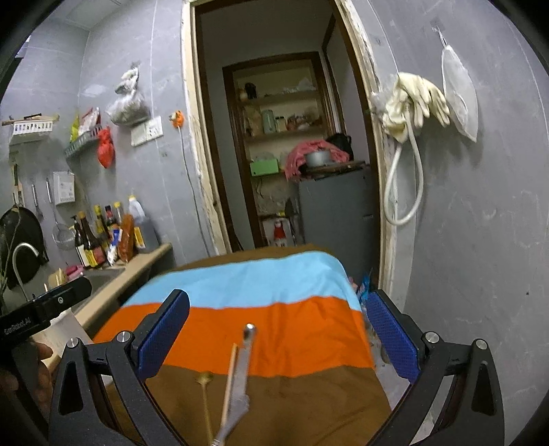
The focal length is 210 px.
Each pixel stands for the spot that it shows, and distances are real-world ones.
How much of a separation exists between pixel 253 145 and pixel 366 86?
4.830 feet

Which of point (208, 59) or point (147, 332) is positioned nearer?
point (147, 332)

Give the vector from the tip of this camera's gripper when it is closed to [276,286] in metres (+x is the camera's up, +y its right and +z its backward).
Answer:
(-0.076, 0.000, -0.289)

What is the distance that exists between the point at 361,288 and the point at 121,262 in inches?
52.04

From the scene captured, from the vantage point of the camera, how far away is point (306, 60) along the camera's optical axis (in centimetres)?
154.5

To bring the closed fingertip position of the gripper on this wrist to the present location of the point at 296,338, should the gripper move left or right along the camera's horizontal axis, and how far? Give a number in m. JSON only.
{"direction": "right", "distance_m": 0.030}

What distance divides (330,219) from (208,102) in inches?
34.46

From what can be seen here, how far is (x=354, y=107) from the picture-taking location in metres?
1.238

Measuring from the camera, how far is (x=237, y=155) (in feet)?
6.186

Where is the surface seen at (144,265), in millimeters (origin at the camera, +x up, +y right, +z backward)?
(-125, -479, -656)

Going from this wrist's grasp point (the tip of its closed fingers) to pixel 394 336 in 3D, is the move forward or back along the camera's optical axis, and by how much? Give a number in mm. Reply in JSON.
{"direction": "back", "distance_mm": 56}

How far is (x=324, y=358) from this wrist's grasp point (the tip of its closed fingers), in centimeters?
19.1

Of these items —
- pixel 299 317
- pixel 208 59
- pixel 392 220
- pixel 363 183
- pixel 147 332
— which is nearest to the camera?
pixel 147 332

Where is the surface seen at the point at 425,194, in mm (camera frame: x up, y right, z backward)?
(139, 556, -633)

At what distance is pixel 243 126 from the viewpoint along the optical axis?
1.850 m

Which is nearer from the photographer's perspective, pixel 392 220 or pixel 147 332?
pixel 147 332

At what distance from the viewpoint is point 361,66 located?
60.8 centimetres

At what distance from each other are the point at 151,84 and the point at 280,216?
157.6 centimetres

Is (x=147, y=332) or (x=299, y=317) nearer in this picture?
(x=147, y=332)

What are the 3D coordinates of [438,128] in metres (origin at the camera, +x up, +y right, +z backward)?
(0.324, 0.510, -0.455)

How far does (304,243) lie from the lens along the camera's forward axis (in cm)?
121.9

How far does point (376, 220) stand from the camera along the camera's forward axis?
0.898m

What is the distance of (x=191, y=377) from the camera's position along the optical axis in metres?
0.230

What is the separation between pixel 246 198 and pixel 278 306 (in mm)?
1740

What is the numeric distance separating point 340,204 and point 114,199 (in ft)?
3.923

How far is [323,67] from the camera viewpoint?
151.7 cm

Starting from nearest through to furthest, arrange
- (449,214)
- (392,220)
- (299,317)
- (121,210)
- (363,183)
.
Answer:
(299,317) → (449,214) → (392,220) → (121,210) → (363,183)
